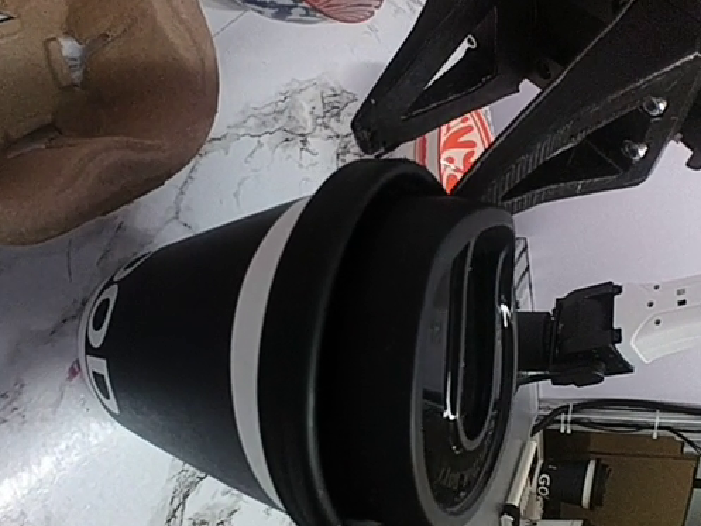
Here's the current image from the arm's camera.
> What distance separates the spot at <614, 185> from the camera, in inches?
About 5.2in.
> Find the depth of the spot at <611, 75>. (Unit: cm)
Roughly 9.2cm.
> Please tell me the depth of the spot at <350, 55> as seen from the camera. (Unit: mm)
That's 286mm.
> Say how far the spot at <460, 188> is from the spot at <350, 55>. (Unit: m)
About 0.212m apart.
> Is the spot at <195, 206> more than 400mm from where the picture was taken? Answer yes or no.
no
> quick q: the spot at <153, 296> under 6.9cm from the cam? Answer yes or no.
no
